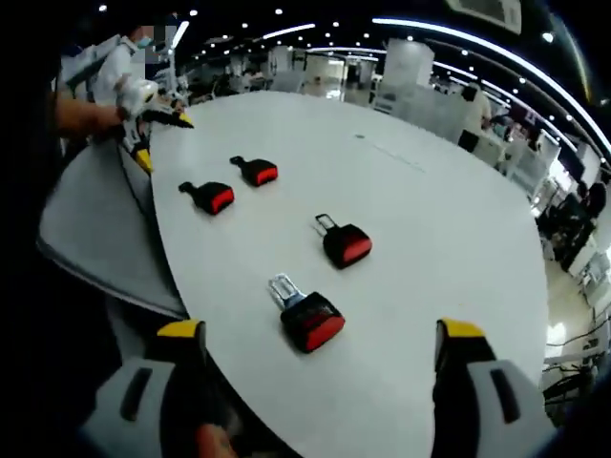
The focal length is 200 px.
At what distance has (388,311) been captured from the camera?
0.712ft

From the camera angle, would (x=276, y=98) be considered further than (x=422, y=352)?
Yes

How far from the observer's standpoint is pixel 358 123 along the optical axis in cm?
82.5

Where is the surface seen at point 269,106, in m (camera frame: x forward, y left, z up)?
(0.919, 0.227, 0.688)

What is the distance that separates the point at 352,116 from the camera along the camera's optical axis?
91.8 centimetres

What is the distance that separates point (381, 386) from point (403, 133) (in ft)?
3.481

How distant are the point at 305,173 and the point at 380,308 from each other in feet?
0.989

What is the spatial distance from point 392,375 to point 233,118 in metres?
0.924

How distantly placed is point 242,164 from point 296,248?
22.5 cm

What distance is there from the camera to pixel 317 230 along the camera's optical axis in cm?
29.5

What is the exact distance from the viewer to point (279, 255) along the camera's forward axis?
0.256 meters

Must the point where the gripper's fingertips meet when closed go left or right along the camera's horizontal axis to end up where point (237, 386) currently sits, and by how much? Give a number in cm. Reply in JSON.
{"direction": "left", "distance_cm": 7.4}

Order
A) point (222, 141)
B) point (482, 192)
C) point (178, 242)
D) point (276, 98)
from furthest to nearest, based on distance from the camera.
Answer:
point (276, 98)
point (482, 192)
point (222, 141)
point (178, 242)

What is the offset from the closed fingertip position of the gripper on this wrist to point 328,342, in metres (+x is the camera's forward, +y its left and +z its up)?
(0.061, -0.014, -0.050)

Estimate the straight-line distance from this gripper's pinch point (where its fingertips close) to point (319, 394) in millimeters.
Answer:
93

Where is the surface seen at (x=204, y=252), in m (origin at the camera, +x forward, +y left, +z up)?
(0.241, 0.142, -0.025)

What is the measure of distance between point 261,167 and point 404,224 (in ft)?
0.908

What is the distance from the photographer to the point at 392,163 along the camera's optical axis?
525 mm

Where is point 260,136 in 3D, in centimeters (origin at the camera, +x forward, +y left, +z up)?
(54.4, 15.5, 29.1)

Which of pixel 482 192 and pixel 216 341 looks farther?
pixel 482 192

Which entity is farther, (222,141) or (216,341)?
(222,141)

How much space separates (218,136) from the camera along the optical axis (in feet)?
1.755

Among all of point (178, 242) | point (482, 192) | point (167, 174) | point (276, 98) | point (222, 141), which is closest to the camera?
point (178, 242)

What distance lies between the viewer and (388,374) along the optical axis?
163 millimetres

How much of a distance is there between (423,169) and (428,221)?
293 mm

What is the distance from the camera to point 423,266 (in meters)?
0.271

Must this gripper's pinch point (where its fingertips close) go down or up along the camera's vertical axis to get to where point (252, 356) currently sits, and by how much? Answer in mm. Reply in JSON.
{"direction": "down", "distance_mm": 58}
